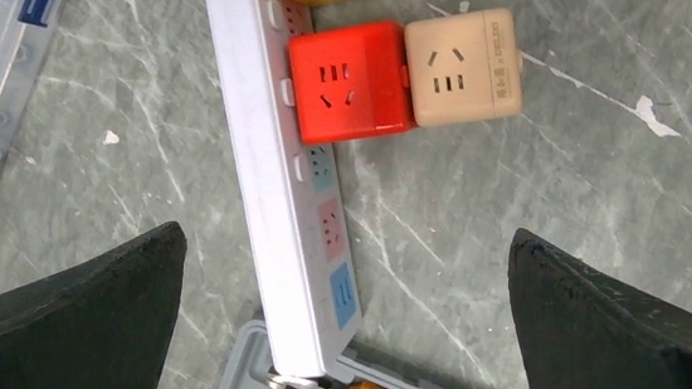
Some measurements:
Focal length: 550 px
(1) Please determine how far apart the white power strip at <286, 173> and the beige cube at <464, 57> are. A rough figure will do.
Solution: 111 millimetres
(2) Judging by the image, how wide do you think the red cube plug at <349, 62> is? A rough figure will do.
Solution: 61 millimetres
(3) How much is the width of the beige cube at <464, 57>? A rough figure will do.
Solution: 58 millimetres
